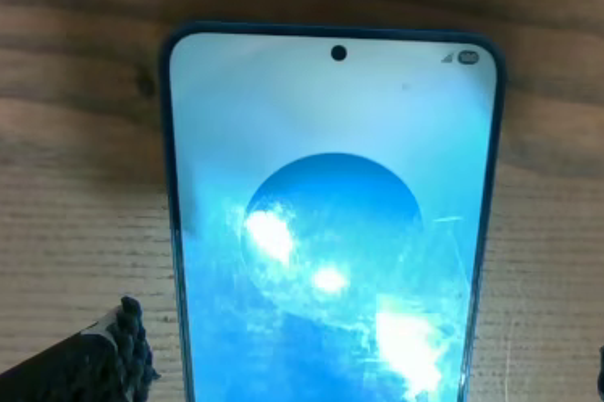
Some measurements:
the phone located at (331, 123) alignment move from the gripper axis = Left: 1.0 cm, up: 2.9 cm.
the phone located at (331, 123) forward distance from tips along the gripper's pointing direction = 3.8 cm.
